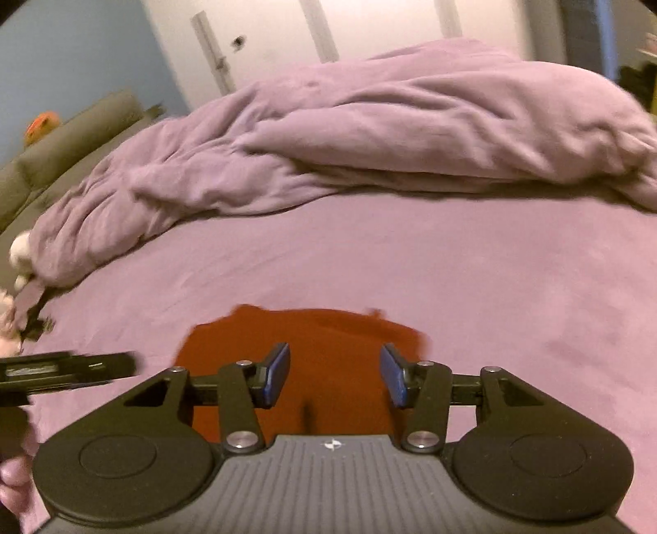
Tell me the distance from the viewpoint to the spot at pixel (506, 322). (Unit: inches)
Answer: 10 in
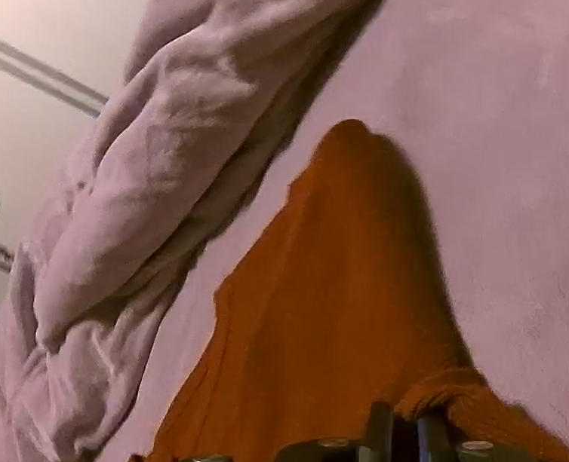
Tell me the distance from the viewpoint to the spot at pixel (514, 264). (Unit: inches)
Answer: 7 in
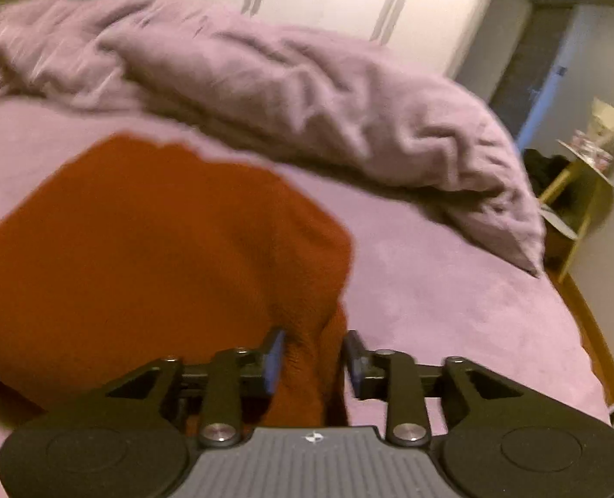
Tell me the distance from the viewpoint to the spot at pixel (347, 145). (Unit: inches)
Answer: 14 in
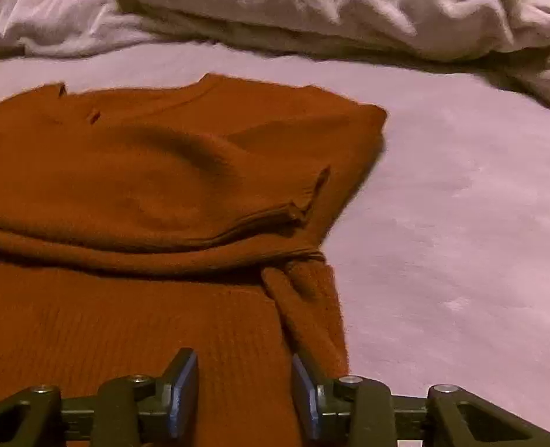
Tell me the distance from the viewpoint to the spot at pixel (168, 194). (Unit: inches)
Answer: 11 in
